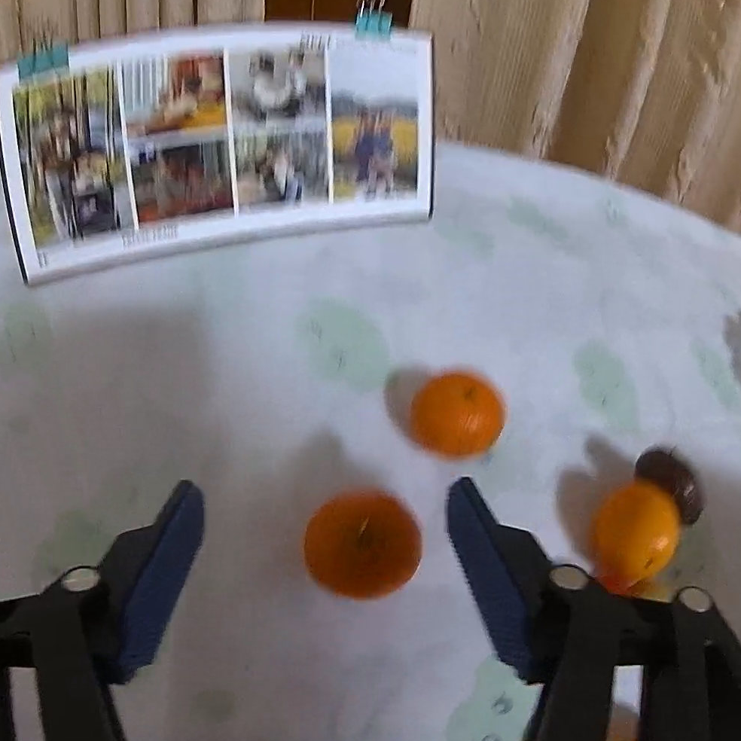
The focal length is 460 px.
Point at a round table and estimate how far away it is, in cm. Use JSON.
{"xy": [28, 397], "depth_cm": 19.7}
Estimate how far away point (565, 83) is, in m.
0.458
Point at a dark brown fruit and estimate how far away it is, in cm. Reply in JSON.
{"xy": [672, 473], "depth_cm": 15.6}
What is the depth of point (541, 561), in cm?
8.0
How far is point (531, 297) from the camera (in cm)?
28.2
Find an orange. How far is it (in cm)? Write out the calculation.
Pixel: (362, 544)
Opposite edges: (302, 551), (421, 538)
Span in pixels = √((421 - 302)² + (551 - 538)²) = 120 px
Real span ≈ 3.9 cm
Depth = focal length × real span / span in pixels = 460 × 3.9 / 120 = 14.9 cm
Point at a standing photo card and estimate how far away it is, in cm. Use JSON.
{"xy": [216, 148], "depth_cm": 26.0}
